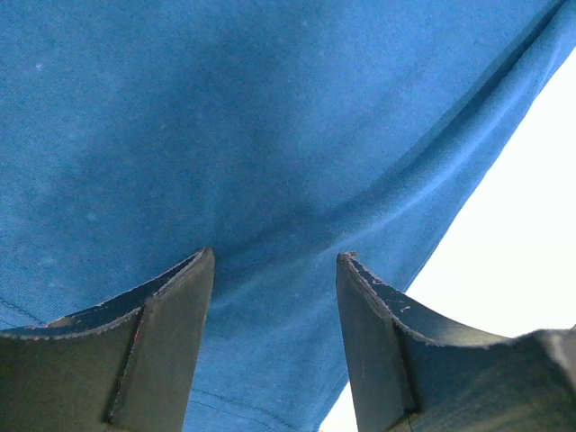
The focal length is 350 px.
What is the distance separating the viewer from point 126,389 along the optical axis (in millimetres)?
73

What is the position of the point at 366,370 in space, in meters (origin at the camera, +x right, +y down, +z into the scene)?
(0.021, 0.040, 0.093)

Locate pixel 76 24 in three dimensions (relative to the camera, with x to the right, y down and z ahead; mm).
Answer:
(-69, -64, 114)

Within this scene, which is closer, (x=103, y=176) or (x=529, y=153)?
(x=103, y=176)

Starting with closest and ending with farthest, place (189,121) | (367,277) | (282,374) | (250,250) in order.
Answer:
(367,277) < (189,121) < (250,250) < (282,374)

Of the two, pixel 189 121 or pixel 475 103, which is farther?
pixel 475 103

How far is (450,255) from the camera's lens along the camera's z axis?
208 mm

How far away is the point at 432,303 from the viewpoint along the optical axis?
0.703 ft

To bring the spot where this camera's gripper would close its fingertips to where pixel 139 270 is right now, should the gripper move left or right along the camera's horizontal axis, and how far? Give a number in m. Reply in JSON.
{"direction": "left", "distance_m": 0.055}

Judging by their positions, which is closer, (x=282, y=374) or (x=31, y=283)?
(x=31, y=283)

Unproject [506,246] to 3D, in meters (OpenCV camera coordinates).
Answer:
(0.141, 0.018, 0.224)

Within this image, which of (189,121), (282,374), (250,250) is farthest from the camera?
(282,374)

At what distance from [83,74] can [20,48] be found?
0.018 metres

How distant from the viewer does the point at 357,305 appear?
0.105 meters

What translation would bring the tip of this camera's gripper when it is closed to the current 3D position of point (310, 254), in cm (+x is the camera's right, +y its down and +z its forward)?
(1.8, 0.0, 2.6)

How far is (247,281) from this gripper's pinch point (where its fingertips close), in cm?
2.8

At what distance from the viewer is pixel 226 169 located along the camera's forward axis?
14.5 centimetres

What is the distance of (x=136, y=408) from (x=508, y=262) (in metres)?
0.234

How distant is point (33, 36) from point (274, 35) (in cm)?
8.1

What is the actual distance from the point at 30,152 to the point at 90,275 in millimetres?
51

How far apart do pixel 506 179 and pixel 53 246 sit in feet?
0.763

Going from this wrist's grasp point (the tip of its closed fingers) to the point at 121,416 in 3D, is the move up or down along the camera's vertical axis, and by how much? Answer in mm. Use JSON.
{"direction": "down", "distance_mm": 24}

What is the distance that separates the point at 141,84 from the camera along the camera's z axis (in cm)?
12.6

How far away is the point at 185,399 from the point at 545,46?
0.234 metres

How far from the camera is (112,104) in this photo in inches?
4.91

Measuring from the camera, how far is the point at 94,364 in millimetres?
61

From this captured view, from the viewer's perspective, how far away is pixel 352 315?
0.114 meters
